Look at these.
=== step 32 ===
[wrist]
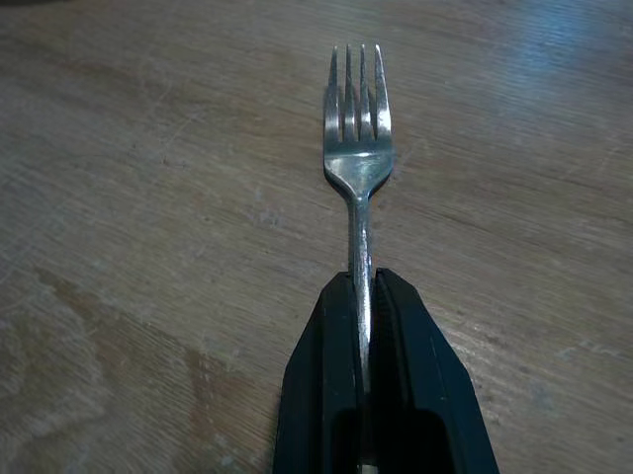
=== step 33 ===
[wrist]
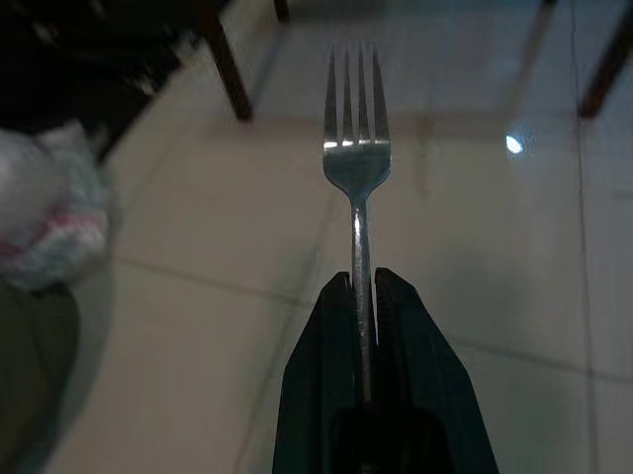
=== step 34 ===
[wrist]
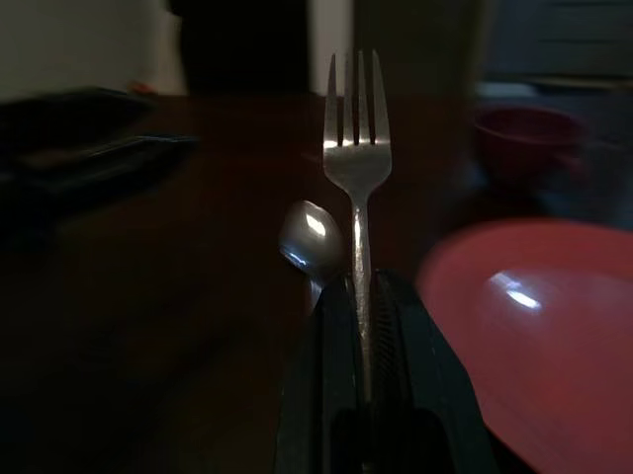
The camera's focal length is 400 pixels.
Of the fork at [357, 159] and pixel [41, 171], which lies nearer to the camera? fork at [357, 159]
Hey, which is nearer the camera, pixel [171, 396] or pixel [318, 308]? pixel [318, 308]
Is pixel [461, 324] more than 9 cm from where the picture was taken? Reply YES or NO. YES.
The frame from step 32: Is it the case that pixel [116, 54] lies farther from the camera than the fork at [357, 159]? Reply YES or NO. YES.
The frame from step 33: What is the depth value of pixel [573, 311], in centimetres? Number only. 74.0
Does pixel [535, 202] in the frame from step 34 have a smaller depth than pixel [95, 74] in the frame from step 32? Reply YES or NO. NO.
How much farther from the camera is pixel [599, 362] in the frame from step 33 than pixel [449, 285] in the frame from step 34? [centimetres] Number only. 44.5
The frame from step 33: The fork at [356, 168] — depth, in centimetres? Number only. 12.8
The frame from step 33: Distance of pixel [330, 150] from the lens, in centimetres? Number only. 13.3
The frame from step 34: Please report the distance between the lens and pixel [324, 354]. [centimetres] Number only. 7.3
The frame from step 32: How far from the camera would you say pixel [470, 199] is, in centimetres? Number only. 12.3
